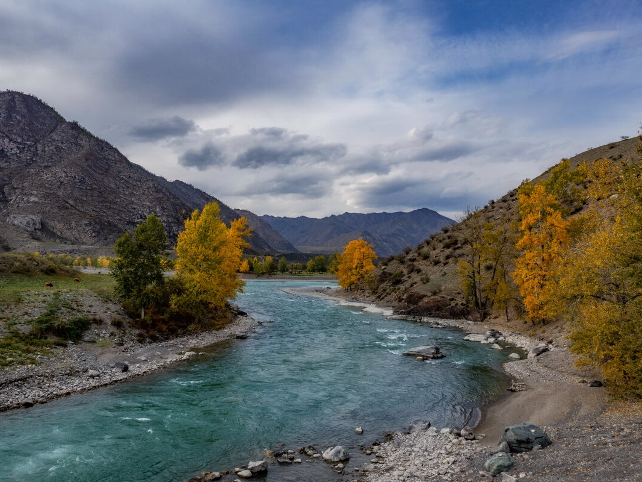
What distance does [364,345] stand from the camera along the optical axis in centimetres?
4067

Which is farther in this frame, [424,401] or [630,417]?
[424,401]

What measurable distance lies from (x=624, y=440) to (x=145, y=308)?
136 feet

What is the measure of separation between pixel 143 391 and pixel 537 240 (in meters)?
41.9

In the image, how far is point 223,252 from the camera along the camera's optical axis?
47.1 meters

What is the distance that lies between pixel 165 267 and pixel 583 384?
1536 inches

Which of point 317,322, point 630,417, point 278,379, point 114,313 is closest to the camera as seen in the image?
point 630,417

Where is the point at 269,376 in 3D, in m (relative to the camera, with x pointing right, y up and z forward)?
(-4.16, -10.79, 28.56)

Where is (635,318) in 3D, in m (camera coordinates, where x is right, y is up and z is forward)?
(14.42, -3.56, 17.25)

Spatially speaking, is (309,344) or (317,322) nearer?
(309,344)

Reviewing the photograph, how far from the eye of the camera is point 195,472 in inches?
585

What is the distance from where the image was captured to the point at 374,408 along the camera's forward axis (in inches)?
889

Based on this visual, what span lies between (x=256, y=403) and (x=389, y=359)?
52.3 ft

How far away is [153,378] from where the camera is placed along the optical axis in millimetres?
27175

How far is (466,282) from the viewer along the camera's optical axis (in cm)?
5681

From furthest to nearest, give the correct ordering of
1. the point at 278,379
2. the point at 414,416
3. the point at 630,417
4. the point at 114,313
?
the point at 114,313
the point at 278,379
the point at 414,416
the point at 630,417

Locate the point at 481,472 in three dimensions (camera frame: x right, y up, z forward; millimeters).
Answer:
(6121, -8867, 14119)

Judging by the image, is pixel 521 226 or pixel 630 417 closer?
pixel 630 417

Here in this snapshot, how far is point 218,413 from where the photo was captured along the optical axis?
21238 millimetres

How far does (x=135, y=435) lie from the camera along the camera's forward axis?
17801 millimetres

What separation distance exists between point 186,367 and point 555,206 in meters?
63.9

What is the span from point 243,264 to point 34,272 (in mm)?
30348

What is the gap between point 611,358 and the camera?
2210cm
